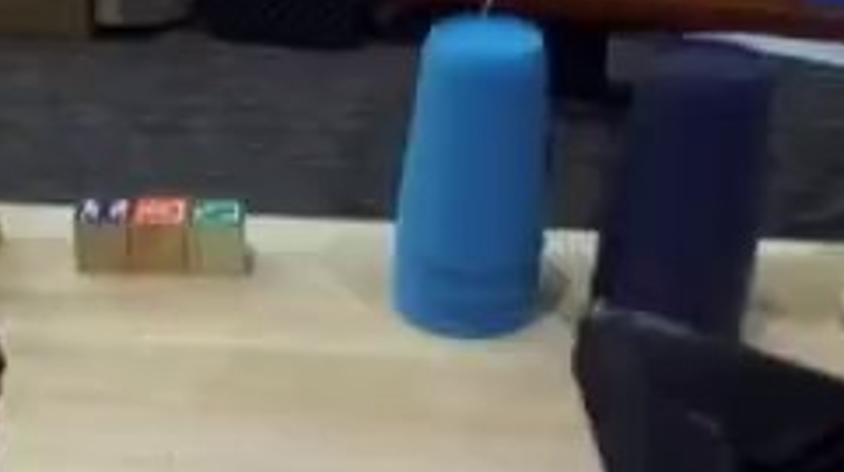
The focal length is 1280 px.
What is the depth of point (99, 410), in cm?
57.1
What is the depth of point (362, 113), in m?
3.003
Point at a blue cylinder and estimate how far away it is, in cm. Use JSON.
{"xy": [467, 204], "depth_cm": 59.3}
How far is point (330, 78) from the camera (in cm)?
318.9
